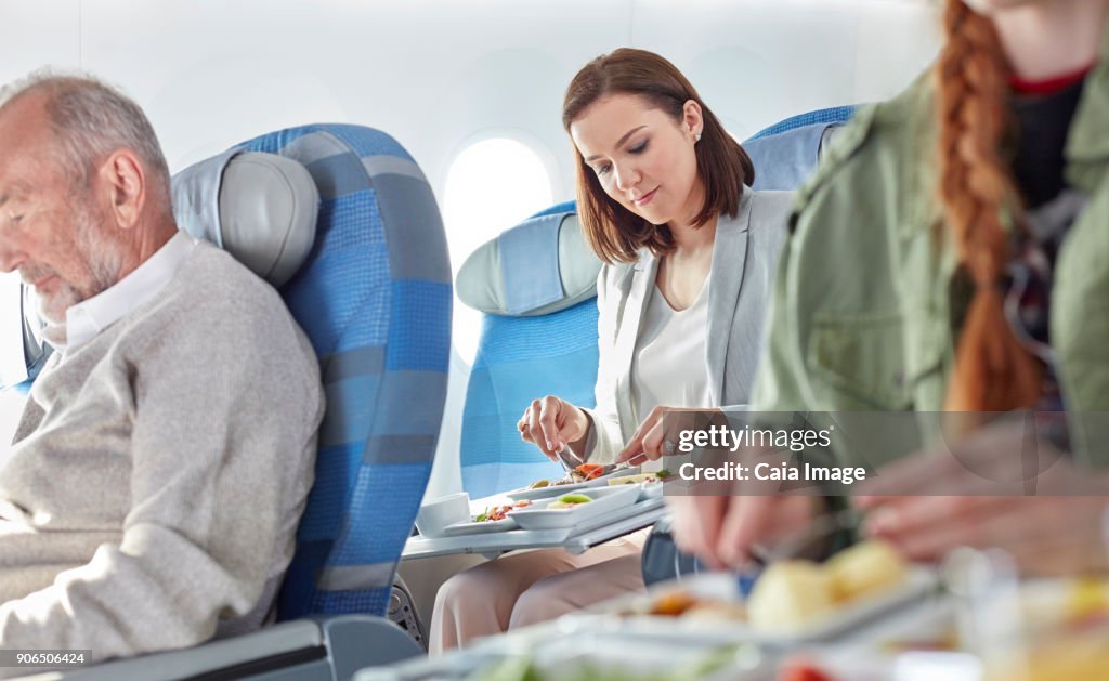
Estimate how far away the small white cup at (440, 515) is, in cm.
175.3
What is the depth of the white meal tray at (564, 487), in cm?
187.0
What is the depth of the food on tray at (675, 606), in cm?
58.3
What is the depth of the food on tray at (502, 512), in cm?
177.5
